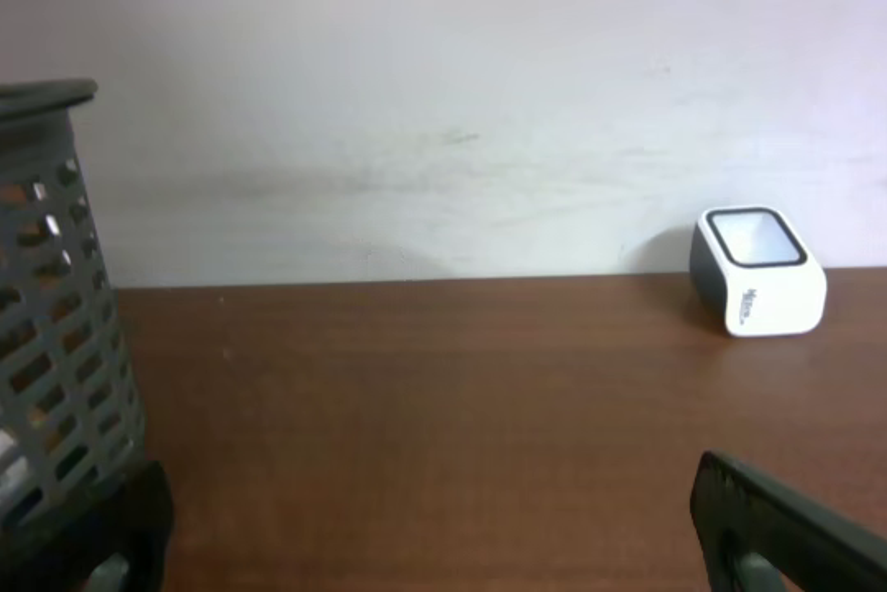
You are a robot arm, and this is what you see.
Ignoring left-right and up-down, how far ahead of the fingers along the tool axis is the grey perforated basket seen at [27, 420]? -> approx. 15.7cm
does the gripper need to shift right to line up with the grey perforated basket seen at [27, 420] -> no
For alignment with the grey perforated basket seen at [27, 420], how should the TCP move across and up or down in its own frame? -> left by 22.2cm, down by 11.4cm
